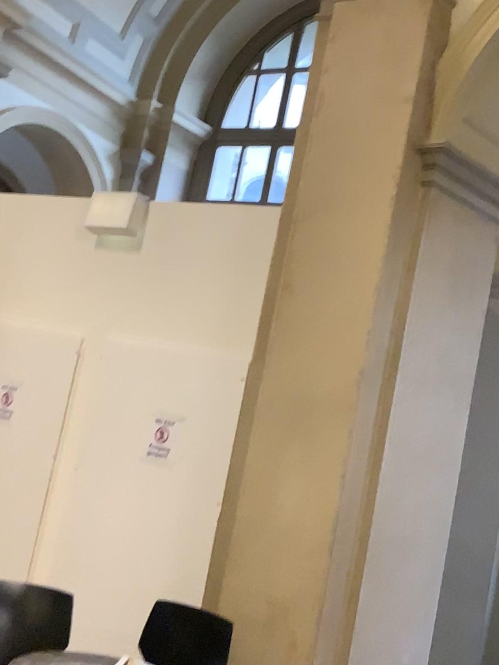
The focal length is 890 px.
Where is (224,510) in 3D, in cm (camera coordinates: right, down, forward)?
(-12, 90, 451)

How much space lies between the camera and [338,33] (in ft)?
15.2

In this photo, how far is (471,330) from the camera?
468cm

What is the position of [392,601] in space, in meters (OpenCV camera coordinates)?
(0.70, 1.32, 4.42)

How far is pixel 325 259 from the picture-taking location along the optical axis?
4406 millimetres

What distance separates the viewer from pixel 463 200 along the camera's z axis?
4.65 m

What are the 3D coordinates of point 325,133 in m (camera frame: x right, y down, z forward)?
(0.39, -1.02, 4.59)

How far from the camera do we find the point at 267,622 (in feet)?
13.7

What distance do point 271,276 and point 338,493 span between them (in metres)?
1.19

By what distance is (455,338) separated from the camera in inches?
180

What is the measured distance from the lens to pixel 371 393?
13.8 ft

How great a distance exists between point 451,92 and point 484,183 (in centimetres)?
60

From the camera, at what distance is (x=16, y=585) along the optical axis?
4.10m

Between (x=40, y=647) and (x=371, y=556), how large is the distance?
1.57 m

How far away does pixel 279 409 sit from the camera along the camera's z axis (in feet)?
14.4
